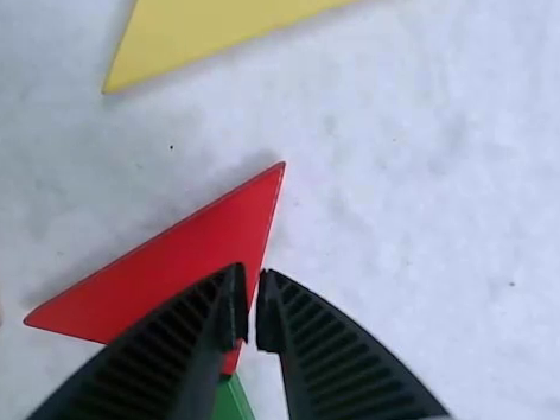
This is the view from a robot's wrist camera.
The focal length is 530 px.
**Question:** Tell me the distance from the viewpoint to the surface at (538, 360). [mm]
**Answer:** Maybe 172 mm.

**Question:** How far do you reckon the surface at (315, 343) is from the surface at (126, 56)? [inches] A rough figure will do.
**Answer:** 4 in or so.

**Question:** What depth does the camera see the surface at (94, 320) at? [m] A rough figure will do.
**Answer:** Looks like 0.17 m.

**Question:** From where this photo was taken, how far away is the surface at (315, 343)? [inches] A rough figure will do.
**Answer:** Around 4 in.

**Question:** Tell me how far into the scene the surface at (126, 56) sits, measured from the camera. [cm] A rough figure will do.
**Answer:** 14 cm, roughly.

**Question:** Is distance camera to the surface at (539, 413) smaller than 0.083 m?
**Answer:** No.

